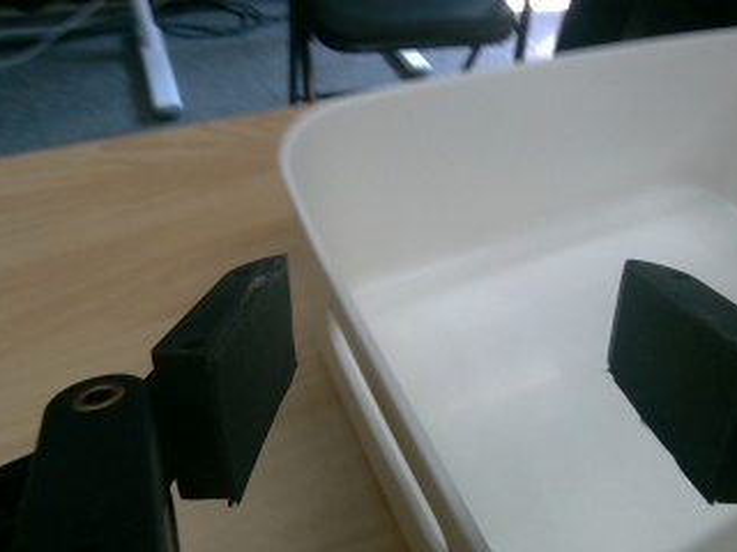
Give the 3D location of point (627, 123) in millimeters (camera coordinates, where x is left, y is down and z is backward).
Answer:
(-131, -78, -243)

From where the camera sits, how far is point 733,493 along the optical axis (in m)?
0.07

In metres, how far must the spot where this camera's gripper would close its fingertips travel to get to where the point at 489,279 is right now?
0.14

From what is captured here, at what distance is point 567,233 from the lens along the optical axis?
0.26 m

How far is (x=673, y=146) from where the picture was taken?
268 millimetres

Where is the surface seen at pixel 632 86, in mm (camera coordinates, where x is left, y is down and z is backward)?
(-126, -91, -228)

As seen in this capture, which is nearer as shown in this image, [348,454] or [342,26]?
[348,454]

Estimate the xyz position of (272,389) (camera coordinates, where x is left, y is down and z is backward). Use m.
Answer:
(0.017, 0.021, -0.091)

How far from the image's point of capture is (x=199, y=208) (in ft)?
0.90

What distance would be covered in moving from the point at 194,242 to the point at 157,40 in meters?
1.55

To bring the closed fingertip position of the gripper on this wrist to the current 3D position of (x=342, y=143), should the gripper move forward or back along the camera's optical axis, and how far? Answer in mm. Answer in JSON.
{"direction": "forward", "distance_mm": 67}

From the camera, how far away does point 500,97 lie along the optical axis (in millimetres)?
201

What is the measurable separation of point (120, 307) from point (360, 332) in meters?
0.16

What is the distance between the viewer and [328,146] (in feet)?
0.58

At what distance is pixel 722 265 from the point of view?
25.2 centimetres

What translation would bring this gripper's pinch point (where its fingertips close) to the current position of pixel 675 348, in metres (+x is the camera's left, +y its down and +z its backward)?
(-0.033, 0.005, 0.032)

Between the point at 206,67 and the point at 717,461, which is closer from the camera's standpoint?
the point at 717,461

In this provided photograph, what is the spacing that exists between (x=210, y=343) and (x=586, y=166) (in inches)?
9.23

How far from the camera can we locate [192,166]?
0.29 metres

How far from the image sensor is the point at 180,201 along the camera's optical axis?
0.28 meters

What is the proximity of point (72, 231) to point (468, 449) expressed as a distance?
0.22 meters

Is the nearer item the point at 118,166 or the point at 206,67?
the point at 118,166

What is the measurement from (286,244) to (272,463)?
0.11 metres

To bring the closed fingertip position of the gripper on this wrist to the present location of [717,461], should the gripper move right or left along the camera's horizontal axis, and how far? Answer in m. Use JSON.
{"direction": "right", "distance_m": 0.034}

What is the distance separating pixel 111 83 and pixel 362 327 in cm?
161.6

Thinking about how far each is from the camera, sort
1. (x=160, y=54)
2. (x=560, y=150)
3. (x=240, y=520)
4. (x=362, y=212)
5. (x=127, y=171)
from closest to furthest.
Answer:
(x=240, y=520) → (x=362, y=212) → (x=560, y=150) → (x=127, y=171) → (x=160, y=54)

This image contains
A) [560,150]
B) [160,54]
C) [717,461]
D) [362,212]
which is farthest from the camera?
[160,54]
